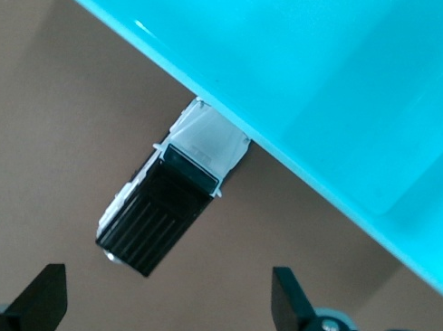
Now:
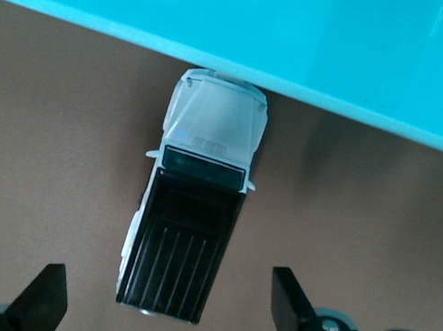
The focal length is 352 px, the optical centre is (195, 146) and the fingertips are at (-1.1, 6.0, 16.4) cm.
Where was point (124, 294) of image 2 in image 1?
[103, 238]
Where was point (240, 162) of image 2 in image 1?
[217, 174]
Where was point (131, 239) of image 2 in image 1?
[119, 201]
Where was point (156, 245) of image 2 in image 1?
[138, 212]
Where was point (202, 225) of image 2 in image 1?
[176, 209]
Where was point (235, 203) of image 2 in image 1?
[204, 201]
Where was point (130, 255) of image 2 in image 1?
[116, 212]
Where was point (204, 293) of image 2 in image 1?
[159, 257]
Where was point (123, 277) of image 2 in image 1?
[107, 226]
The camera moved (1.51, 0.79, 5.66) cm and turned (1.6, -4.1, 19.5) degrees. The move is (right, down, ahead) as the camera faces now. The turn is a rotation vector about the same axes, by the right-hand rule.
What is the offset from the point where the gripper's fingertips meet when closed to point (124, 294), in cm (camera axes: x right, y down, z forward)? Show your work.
In image 1: (103, 238)
Lens distortion: small
With the camera's turn undone = (103, 238) rotated by (-1.6, 4.1, -19.5) degrees = (166, 268)
Parallax in x = 166 - 124 = 42 px
Pixels from centre = 166 - 195 = -29 px
Depth = (focal length * move right - pixels from centre * move ahead) / parallax = (352 * 1.51 - (-29) * 5.66) / 42 = (531.52 - (-164.14)) / 42 = 695.66 / 42 = 16.6 cm
Right of the camera = (x - centre x) * depth / focal length = (124 - 195) * 16.6 / 352 = -3.3 cm
Down from the camera = (y - centre y) * depth / focal length = (294 - 146) * 16.6 / 352 = 7.0 cm
Offset = (right, down, depth) - fingertips = (-3.3, 7.0, 16.6) - (-1.1, 6.0, 16.4) = (-2.2, 1.0, 0.2) cm
Would the fingertips close on that exact spot? maybe
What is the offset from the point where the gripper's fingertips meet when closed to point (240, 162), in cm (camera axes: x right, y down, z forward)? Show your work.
In image 1: (217, 174)
Lens distortion: small
With the camera's turn undone = (217, 174) rotated by (-1.6, 4.1, -19.5) degrees = (252, 171)
Parallax in x = 252 - 240 = 12 px
Pixels from centre = 252 - 195 = 57 px
Depth = (focal length * move right - pixels from centre * move ahead) / parallax = (352 * 1.51 - 57 * 5.66) / 12 = (531.52 - 322.62) / 12 = 208.9 / 12 = 17.4 cm
Right of the camera = (x - centre x) * depth / focal length = (240 - 195) * 17.4 / 352 = 2.2 cm
Down from the camera = (y - centre y) * depth / focal length = (162 - 146) * 17.4 / 352 = 0.8 cm
Offset = (right, down, depth) - fingertips = (2.2, 0.8, 17.4) - (-1.1, 6.0, 16.4) = (3.3, -5.2, 1.0) cm
Would the fingertips close on that exact spot? no
